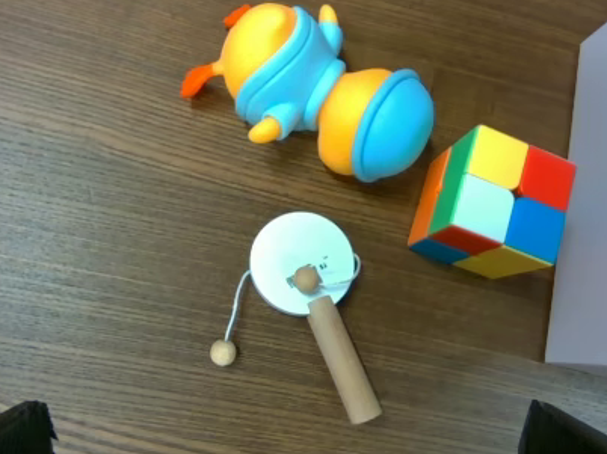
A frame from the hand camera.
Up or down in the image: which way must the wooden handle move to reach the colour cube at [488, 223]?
up
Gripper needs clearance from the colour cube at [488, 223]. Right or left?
left
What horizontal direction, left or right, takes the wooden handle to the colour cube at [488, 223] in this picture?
right
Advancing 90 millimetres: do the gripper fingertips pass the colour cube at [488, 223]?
No.
